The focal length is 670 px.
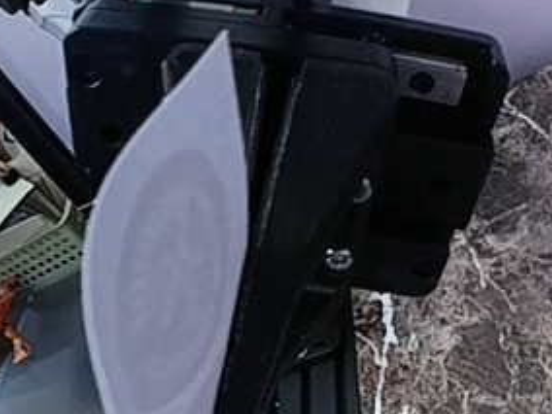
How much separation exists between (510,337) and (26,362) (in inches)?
22.20

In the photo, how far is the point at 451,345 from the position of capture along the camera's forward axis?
46.7 centimetres

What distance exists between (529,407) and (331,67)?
1.140ft

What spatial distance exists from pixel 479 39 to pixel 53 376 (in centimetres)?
66.6

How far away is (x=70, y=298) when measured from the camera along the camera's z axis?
0.804 metres

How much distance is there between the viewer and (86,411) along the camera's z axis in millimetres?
622

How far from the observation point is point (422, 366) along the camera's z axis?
467mm

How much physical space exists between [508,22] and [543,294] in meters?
0.337

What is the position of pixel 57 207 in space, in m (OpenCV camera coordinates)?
(-0.288, 0.000, 0.846)

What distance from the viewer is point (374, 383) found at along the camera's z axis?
47.8cm

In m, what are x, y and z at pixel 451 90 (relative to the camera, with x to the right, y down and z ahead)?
(0.038, -0.025, 0.138)

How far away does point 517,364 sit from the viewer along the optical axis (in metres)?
0.424

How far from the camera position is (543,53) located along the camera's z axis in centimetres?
68.3

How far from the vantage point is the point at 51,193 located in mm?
887

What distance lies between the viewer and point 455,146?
0.466ft

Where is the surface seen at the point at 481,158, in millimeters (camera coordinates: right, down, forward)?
(45, -11, 142)

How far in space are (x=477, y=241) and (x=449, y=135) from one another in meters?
0.408
